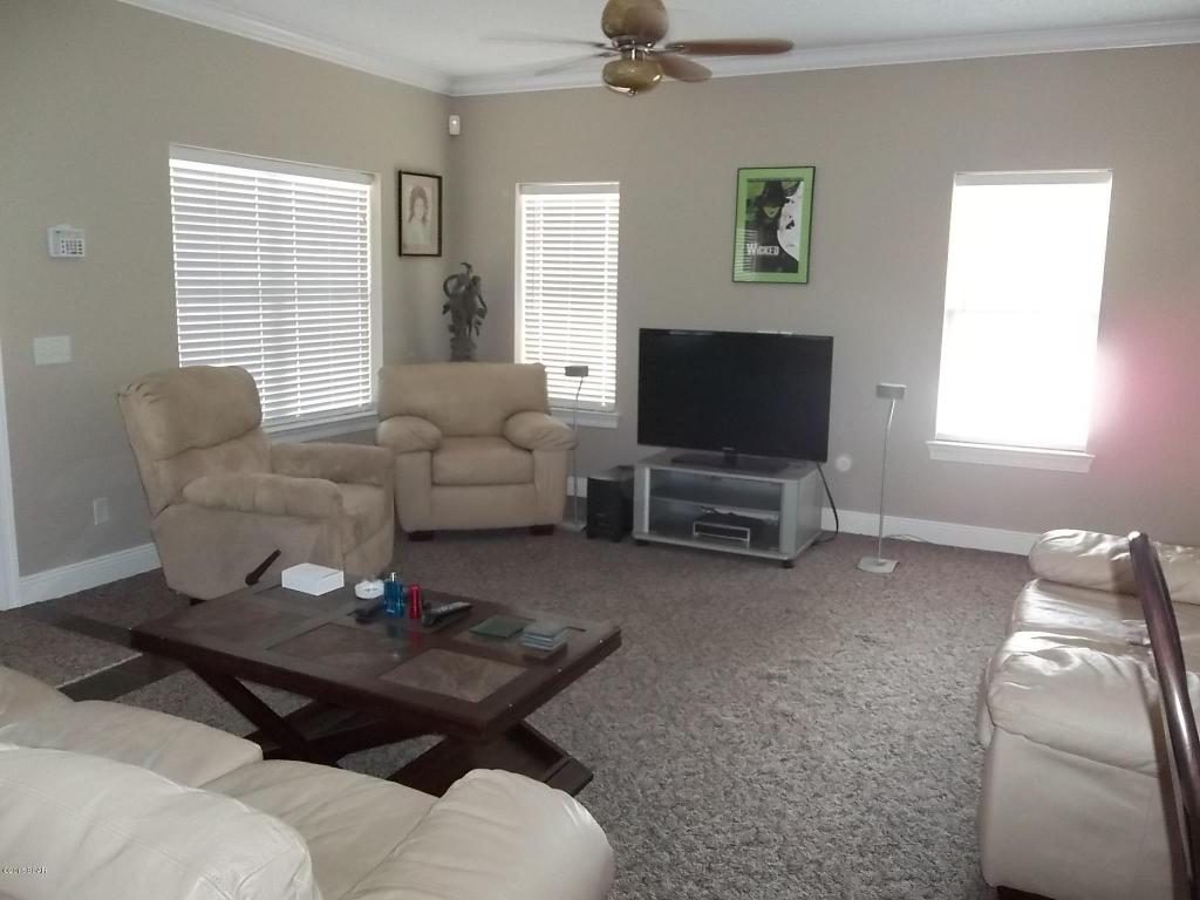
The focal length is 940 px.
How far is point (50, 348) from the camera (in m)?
4.10
